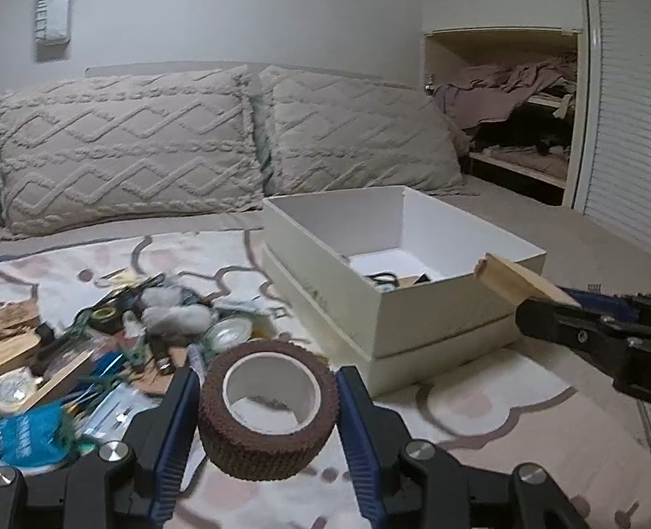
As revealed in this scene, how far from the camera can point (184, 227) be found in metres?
0.802

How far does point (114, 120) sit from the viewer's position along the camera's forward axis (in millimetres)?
763

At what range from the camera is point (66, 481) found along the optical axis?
57 mm

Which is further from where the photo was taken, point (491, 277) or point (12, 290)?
point (12, 290)

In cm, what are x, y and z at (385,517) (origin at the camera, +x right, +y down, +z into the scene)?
(1.4, 5.0, 6.5)

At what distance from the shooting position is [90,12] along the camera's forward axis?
3.037 ft

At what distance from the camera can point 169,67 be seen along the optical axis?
1.143 meters

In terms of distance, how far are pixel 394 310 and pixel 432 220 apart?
327 millimetres

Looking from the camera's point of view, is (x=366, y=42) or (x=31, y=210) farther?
(x=366, y=42)

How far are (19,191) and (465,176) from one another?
1488 mm

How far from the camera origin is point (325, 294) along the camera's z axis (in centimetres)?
41.0

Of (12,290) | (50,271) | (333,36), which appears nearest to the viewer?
(12,290)

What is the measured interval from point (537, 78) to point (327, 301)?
4.186 ft

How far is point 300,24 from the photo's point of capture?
1290 millimetres

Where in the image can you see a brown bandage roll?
(271,408)

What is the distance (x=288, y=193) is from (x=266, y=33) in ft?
2.388

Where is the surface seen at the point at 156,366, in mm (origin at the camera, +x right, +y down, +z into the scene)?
(-161, 98, 337)

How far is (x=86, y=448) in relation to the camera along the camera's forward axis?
222 millimetres
